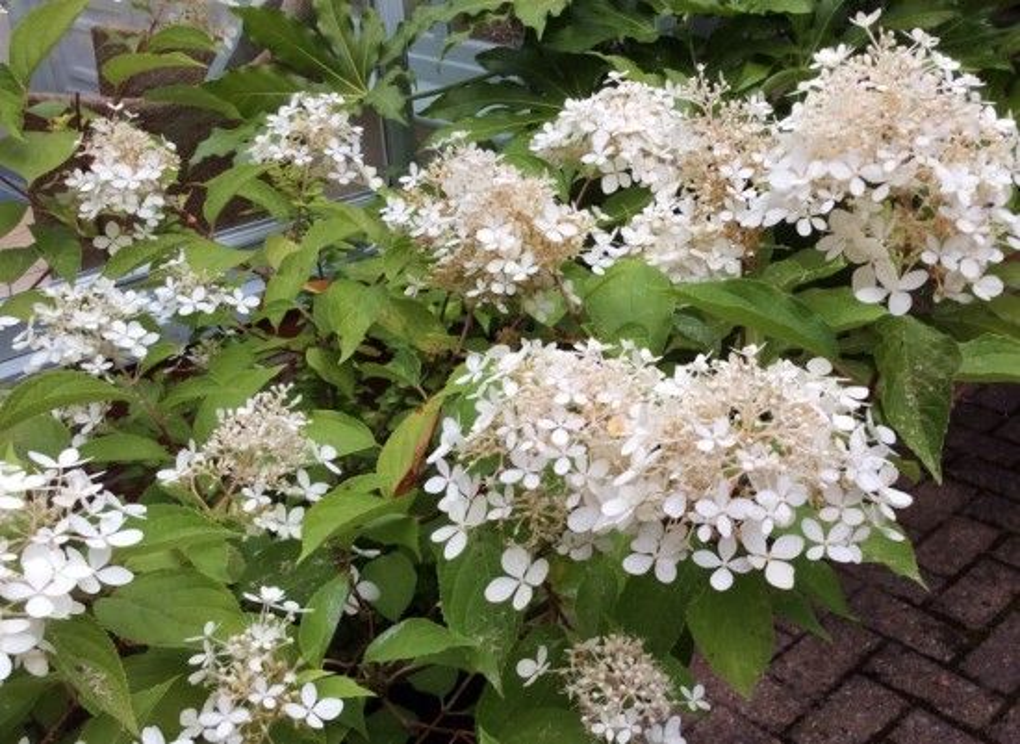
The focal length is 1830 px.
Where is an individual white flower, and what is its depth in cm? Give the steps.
Position in the image: (772, 555)
Edge pixels: (744, 529), (792, 574)
Size in the image = √((792 - 744)² + (574 - 529)²) = 66 px
Actual size ≈ 3.5 cm
Distance = focal length · actual size / size in the image = 1830 · 3.5 / 66 = 97.0 cm
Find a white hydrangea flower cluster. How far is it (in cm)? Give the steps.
Position in the image: (663, 464)
Edge pixels: (433, 457), (896, 472)
Size in the image = √((896 - 433)² + (472 - 457)²) = 463 px
Actual size ≈ 24.6 cm
Distance = focal length · actual size / size in the image = 1830 · 24.6 / 463 = 97.2 cm
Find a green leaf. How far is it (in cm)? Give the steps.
Position in the image: (917, 384)
Edge pixels: (905, 316), (935, 479)
Size in the image = √((935 - 905)² + (479 - 316)²) = 166 px
Actual size ≈ 10.0 cm
Distance = focal length · actual size / size in the image = 1830 · 10.0 / 166 = 110.2 cm
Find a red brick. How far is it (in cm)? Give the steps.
Position in the image: (933, 685)
Edge pixels: (874, 655), (993, 715)
Size in the image = √((993 - 874)² + (715 - 655)²) = 133 px
Actual size ≈ 16.7 cm
Distance = focal length · actual size / size in the image = 1830 · 16.7 / 133 = 229.8 cm
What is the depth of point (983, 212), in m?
1.086
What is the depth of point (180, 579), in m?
1.059
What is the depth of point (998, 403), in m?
3.141
